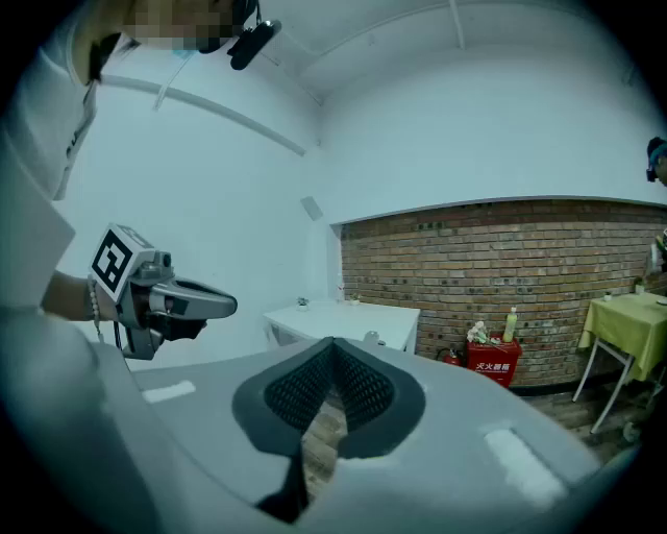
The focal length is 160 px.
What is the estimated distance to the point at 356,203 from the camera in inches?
47.61

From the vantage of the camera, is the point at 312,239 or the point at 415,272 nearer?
the point at 415,272

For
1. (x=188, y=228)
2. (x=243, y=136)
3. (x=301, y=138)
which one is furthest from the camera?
(x=301, y=138)

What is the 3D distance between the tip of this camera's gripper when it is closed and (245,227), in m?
1.035

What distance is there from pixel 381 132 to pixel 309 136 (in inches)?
28.48

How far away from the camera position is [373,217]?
118.2 cm

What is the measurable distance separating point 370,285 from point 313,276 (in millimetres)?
500

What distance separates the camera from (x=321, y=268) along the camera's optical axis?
137.5 cm

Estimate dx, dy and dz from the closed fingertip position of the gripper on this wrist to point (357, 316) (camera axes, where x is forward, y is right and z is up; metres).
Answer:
(0.764, 0.153, -0.248)

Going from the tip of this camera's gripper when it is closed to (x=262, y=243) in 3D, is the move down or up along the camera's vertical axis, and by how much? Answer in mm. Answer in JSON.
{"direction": "up", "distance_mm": 191}

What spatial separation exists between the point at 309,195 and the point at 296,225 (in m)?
0.340

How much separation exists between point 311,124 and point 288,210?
41.37 inches

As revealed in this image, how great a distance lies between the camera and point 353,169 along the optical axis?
1.212 m

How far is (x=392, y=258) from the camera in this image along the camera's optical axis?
119.6 centimetres

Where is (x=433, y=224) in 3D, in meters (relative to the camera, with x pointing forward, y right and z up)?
(1.000, 0.716, 0.278)

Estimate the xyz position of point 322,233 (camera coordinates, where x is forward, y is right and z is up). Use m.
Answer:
(1.368, -0.086, 0.269)

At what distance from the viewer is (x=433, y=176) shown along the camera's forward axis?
86.8cm

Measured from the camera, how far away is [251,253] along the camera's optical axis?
96.5 centimetres

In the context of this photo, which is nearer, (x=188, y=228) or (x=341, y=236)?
(x=188, y=228)

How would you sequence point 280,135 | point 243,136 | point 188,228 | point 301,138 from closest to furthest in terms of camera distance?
point 188,228 → point 243,136 → point 280,135 → point 301,138

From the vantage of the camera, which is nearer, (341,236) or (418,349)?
(418,349)

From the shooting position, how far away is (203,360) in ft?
2.183

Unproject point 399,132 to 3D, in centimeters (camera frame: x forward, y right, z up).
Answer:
(96.4, 52.0, 101.2)

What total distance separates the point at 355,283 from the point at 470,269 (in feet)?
2.958

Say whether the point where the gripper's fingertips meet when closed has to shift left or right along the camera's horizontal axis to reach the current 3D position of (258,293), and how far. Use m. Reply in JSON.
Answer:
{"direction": "left", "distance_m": 0.477}

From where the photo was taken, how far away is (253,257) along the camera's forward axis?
3.192 ft

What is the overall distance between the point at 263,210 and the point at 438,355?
1.660 metres
